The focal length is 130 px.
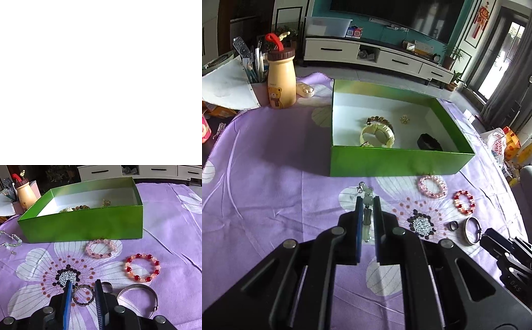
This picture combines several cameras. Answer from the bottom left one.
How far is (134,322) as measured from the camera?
6.2cm

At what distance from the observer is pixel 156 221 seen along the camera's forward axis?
298 millimetres

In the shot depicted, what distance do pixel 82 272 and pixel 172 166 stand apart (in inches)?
78.33

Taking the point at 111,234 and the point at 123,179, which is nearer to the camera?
the point at 111,234

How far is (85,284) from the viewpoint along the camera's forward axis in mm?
207

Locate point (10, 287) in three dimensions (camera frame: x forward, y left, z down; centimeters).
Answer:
(21.6, 18.0, 8.0)

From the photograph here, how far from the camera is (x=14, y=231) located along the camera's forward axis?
1.265 ft

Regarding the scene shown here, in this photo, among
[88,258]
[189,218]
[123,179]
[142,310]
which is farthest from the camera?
[123,179]

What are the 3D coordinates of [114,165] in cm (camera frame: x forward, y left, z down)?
(156.3, -21.6, -109.6)

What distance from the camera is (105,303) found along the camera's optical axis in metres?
0.08

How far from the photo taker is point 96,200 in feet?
1.39

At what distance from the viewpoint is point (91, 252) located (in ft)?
0.83

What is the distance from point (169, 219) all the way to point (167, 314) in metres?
0.23

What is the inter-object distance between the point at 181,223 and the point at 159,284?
181 millimetres

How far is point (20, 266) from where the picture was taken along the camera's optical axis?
10.01 inches

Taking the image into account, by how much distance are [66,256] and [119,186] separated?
0.27 metres

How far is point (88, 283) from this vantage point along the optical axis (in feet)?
0.68

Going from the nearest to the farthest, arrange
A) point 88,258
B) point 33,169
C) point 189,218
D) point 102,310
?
point 102,310, point 88,258, point 189,218, point 33,169

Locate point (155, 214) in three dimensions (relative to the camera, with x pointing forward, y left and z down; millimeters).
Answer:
(323, -143, -86)

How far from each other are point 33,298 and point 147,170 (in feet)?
6.34

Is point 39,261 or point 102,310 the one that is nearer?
point 102,310

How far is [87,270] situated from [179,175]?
2.05 m
